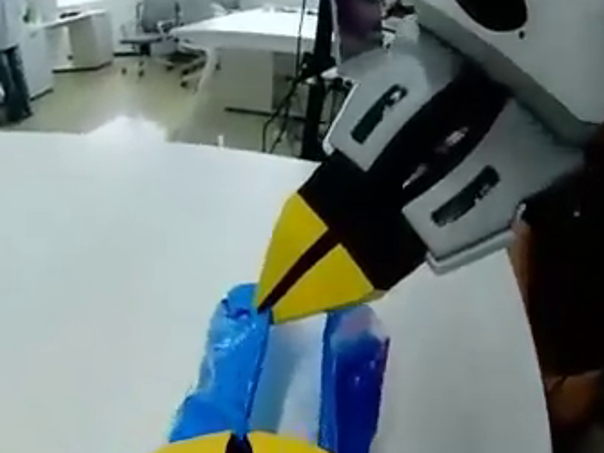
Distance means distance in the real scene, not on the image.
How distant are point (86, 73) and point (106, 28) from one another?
2.053 ft

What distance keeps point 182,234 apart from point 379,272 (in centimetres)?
31.4

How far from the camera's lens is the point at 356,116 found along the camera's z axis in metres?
0.138

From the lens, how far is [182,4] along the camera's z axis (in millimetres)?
3384

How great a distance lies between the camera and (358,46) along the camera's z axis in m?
0.641

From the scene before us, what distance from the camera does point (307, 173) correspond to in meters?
0.538

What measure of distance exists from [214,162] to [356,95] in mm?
423

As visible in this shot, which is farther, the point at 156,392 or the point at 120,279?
the point at 120,279

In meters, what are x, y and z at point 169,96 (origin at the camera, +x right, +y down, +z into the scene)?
(-1.096, -1.139, 3.031)

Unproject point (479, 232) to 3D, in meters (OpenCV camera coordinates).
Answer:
(0.056, 0.001, 0.111)

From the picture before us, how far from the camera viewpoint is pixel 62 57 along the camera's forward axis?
12.059 ft

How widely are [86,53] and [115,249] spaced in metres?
4.534

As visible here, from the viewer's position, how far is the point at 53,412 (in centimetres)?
21.5

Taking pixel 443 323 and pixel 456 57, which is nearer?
pixel 456 57

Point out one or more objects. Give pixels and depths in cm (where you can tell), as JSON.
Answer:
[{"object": "blue soft package", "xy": [283, 375]}, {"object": "white table", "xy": [11, 303], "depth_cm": 28.6}]

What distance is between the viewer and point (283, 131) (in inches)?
101.41

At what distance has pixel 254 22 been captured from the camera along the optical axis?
2045mm

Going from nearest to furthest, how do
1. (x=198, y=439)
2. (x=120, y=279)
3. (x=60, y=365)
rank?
(x=198, y=439), (x=60, y=365), (x=120, y=279)
